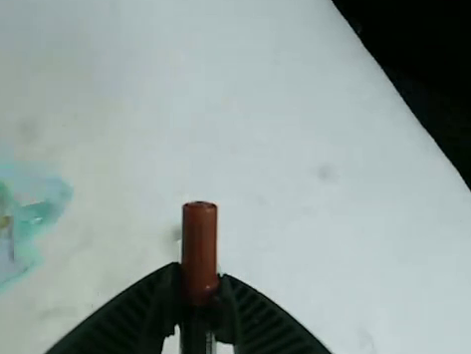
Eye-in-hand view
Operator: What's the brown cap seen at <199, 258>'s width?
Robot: 1.0 cm
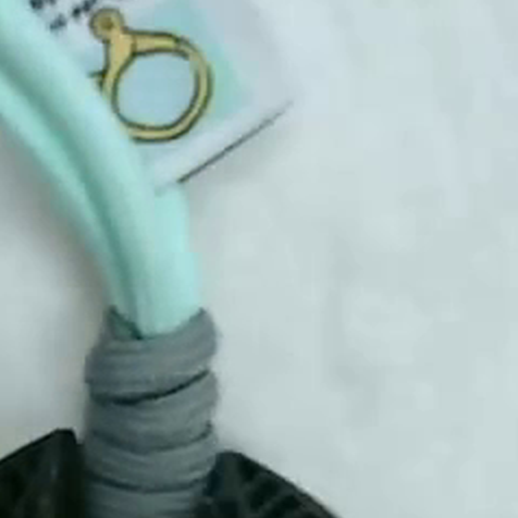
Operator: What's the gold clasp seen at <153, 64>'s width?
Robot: 1.3 cm
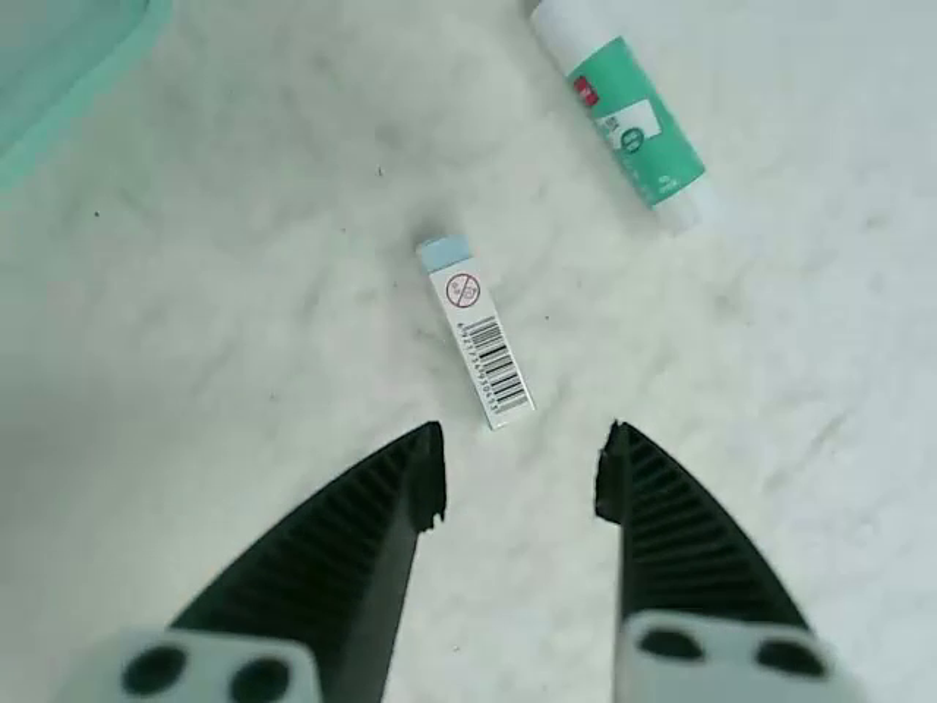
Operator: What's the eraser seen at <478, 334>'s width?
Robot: 1.5 cm
